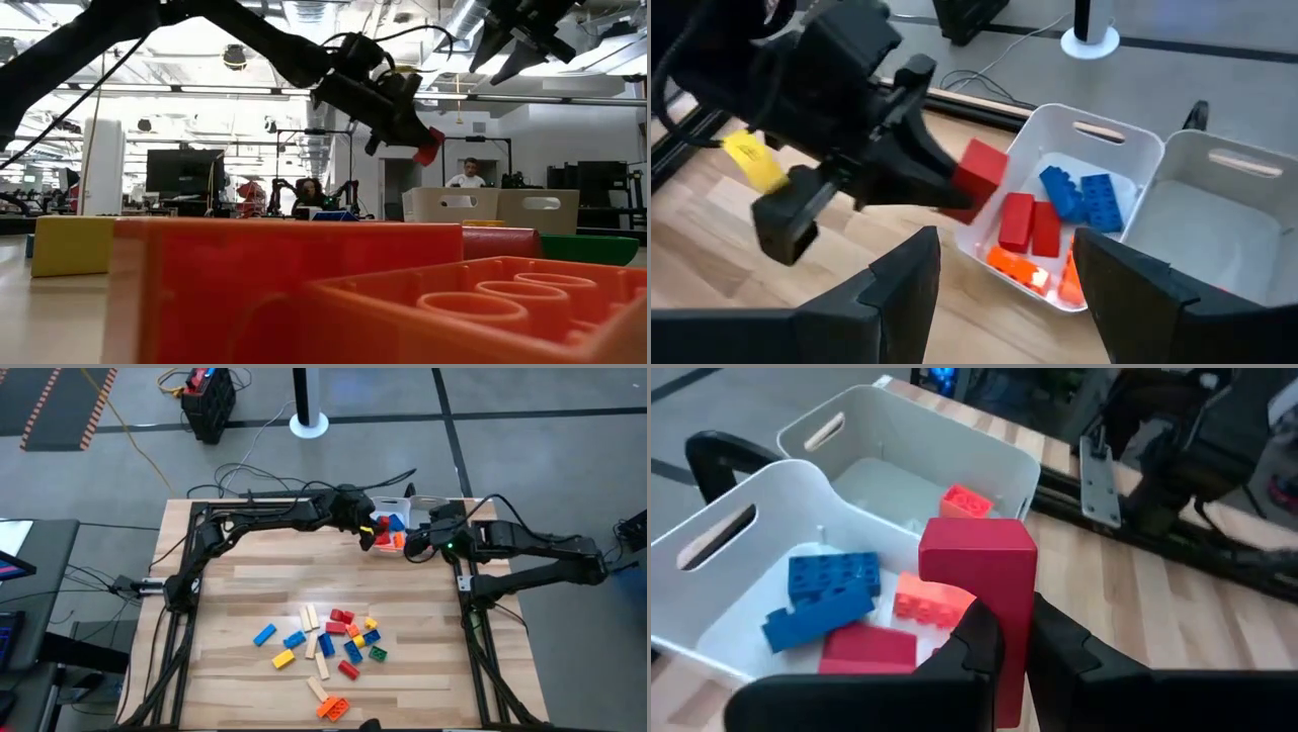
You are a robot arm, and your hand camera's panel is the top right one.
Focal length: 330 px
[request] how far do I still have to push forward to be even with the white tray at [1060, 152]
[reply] 31.4 cm.
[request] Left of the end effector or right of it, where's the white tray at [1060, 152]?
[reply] Right.
